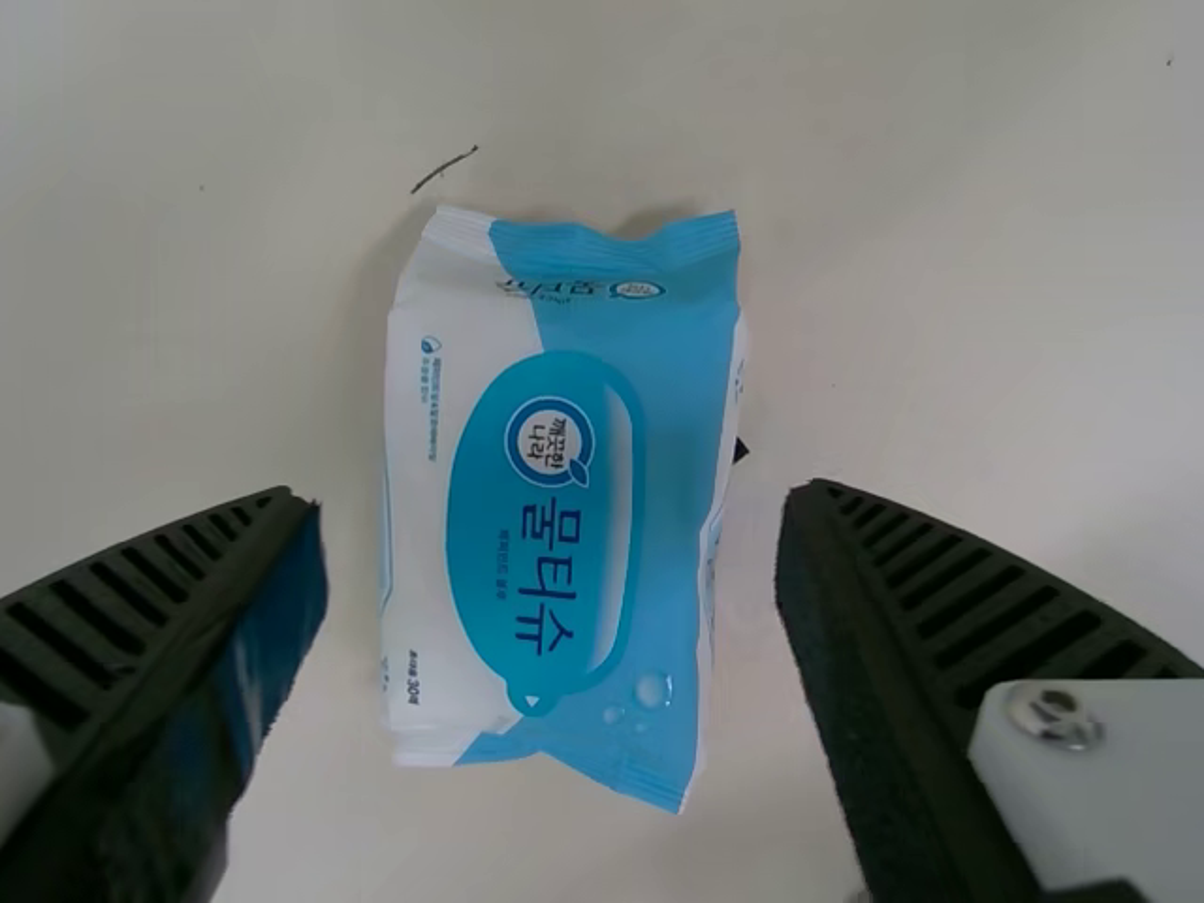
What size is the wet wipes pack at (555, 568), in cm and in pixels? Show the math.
Actual size ~ 13.2 cm
Endpoints: (547, 753), (571, 225)
Apparent size = sqrt((571 - 547)**2 + (753 - 225)**2) = 529 px
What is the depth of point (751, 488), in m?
0.205
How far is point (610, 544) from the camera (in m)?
0.163
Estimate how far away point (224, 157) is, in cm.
20.8
